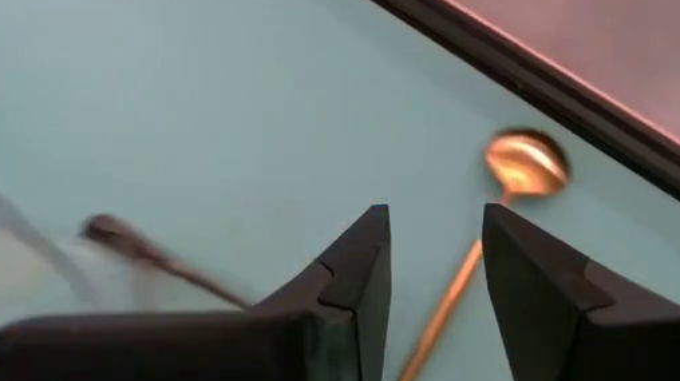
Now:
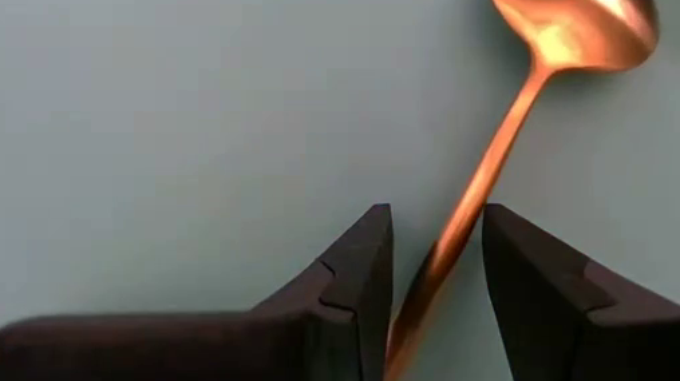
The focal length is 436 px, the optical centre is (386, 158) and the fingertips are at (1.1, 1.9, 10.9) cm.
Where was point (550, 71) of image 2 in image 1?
[512, 199]
